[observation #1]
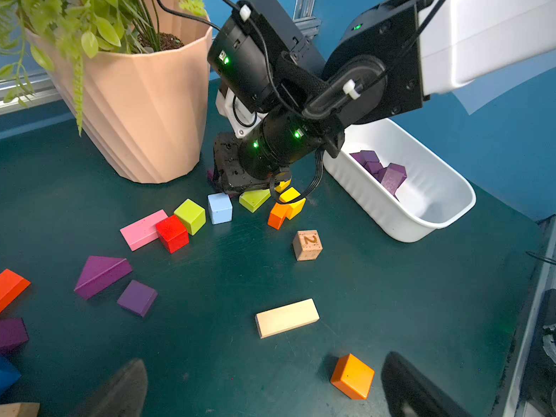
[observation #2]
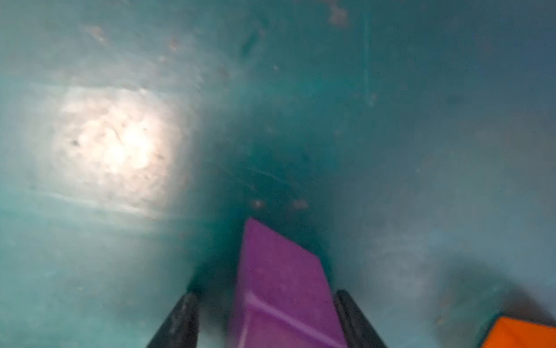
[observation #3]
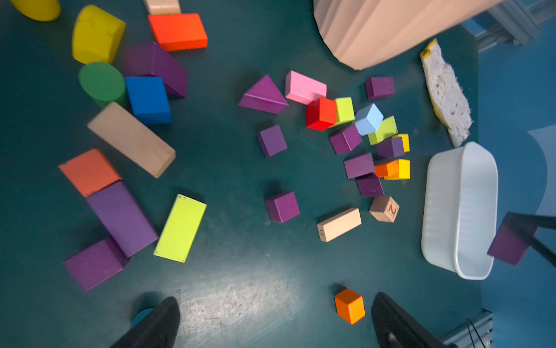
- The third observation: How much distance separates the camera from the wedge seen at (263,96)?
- Measured from the camera, the wedge seen at (263,96) is 223 mm away.
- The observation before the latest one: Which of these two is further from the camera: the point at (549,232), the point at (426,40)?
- Of the point at (549,232) and the point at (426,40), the camera is farther from the point at (549,232).
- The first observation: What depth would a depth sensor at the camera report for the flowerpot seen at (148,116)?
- Relative to the camera, the flowerpot seen at (148,116) sits at a depth of 270 mm.
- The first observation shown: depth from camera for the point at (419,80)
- The distance between the lens and the point at (419,80) is 163 mm.
